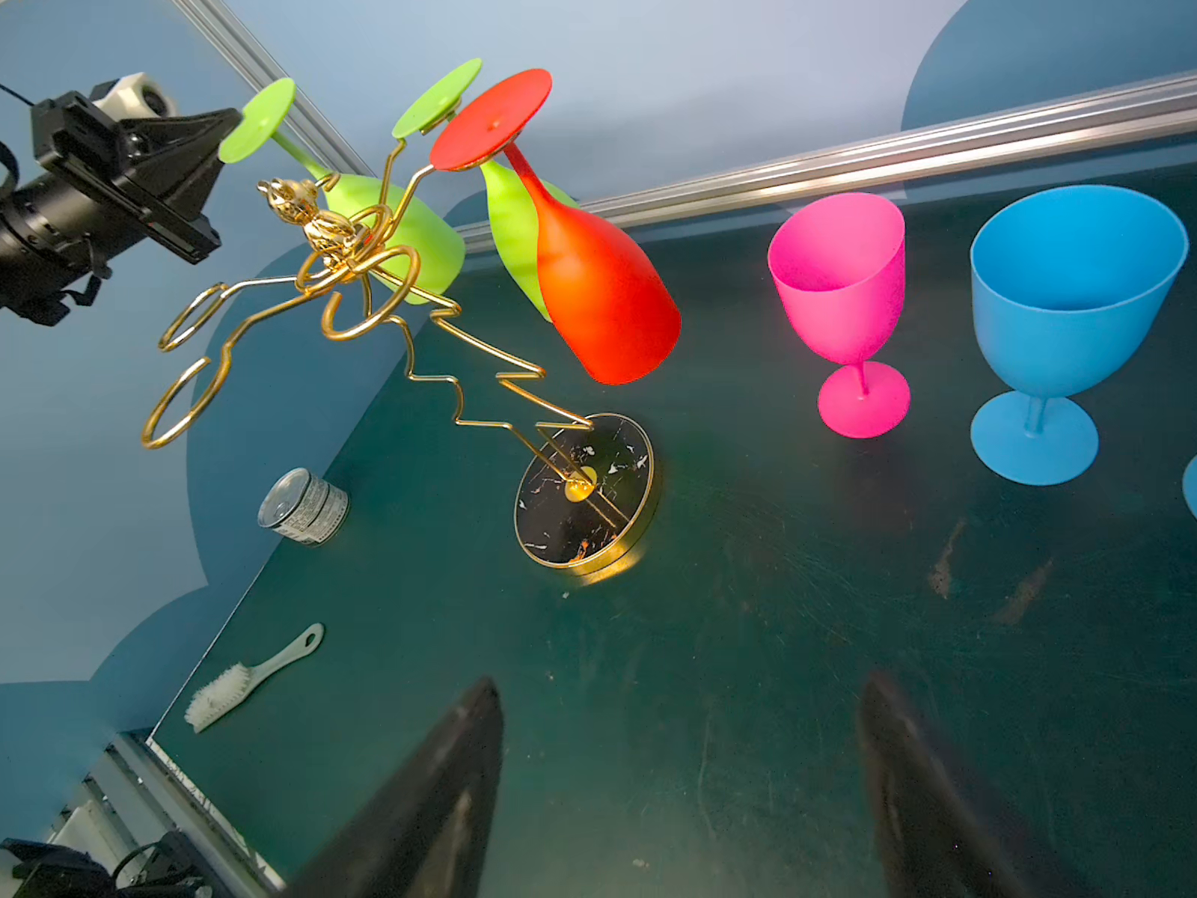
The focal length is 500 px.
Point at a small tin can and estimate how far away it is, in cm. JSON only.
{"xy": [303, 506], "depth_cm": 61.3}
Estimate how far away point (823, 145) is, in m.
0.542
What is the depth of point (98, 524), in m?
0.592
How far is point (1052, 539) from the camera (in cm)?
32.6
